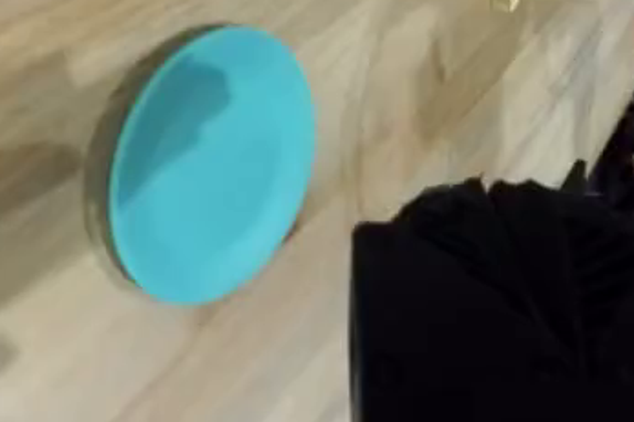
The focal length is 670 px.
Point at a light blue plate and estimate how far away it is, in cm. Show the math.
Pixel: (216, 143)
Edge pixels: (162, 298), (262, 31)
Apparent size = √((262 − 162)² + (298 − 31)²) = 285 px
Real size ≈ 11.2 cm
Depth = focal length × real size / apparent size = 670 × 11.2 / 285 = 26.3 cm
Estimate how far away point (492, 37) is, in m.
0.499
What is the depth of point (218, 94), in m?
0.261
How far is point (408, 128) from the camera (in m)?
0.416
